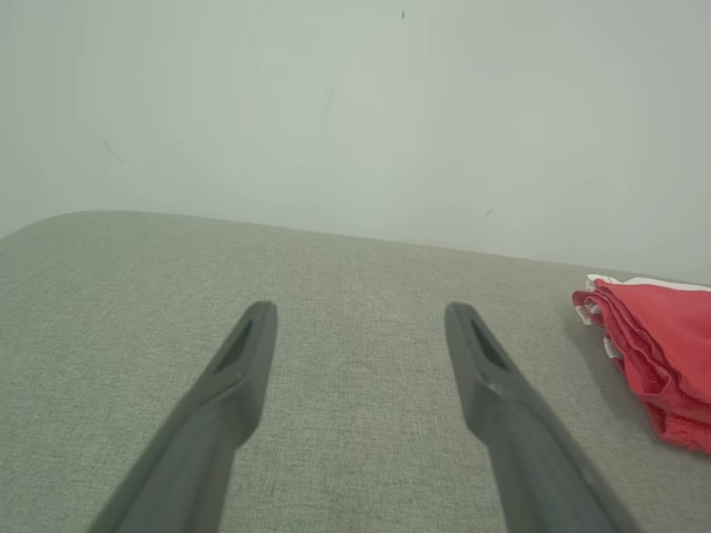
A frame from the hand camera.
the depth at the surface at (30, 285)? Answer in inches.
12.8 inches, roughly.

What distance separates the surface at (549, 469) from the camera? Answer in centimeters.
I'd estimate 6.3 centimeters.

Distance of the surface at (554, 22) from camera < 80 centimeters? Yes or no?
Yes.

